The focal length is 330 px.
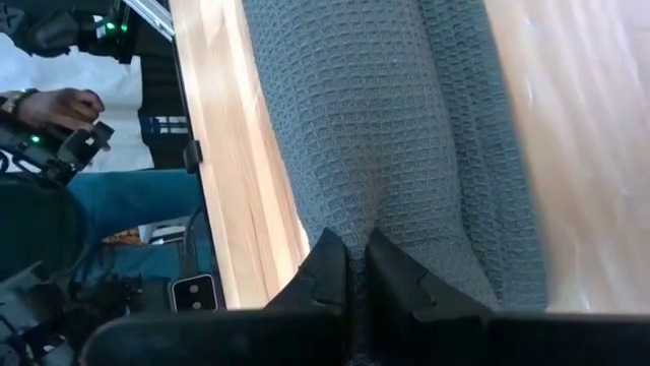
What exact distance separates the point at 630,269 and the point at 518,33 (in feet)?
0.265

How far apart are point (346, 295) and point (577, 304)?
0.087 metres

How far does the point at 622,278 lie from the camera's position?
96 millimetres

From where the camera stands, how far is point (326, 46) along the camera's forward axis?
0.104 m

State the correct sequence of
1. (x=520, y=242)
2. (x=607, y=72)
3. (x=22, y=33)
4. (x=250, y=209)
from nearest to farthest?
(x=607, y=72), (x=520, y=242), (x=250, y=209), (x=22, y=33)

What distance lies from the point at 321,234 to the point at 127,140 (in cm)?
242.4

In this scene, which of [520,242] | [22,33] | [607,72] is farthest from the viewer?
[22,33]

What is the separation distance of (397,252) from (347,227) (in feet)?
0.062

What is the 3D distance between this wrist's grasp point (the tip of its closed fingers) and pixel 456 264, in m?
0.035

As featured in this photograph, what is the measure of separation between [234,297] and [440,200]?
0.293 meters

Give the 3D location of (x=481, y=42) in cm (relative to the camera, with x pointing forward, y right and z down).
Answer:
(11.7, 5.7, -5.2)

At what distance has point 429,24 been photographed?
0.127 meters

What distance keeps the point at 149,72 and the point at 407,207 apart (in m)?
2.446

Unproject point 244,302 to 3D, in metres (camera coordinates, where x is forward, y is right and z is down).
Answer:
(0.325, -0.079, 0.115)

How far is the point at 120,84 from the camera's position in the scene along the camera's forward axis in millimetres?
2013

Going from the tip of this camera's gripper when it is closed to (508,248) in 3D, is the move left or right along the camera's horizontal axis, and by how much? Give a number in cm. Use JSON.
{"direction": "right", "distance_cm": 5.5}

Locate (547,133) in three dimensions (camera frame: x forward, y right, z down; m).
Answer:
(0.107, 0.073, -0.017)

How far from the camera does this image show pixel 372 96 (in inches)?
4.15

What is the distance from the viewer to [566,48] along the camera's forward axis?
0.329 feet

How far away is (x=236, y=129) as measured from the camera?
29.4 cm

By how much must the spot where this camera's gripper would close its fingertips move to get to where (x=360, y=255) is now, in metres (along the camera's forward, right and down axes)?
(-0.019, -0.001, 0.001)

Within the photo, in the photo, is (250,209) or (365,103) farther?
(250,209)

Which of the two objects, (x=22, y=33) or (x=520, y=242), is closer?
(x=520, y=242)

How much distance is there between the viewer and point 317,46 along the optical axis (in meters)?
0.104

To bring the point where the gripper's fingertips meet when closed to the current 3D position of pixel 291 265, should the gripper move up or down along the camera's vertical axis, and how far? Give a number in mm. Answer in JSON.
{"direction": "down", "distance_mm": 41}

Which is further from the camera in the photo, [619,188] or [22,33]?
[22,33]

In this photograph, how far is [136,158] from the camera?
2088 millimetres
